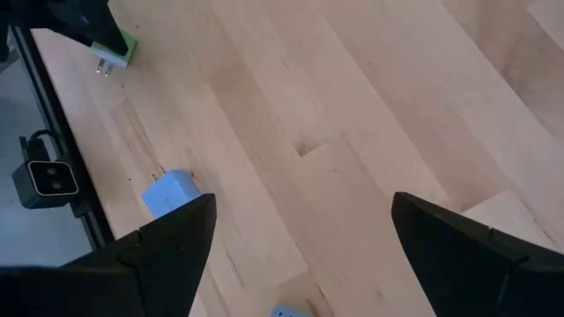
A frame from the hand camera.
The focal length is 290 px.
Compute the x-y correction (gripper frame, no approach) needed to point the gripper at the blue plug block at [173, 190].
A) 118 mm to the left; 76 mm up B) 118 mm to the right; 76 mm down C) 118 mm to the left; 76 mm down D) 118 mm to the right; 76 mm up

C

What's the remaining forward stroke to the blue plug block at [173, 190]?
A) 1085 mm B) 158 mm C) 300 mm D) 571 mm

B

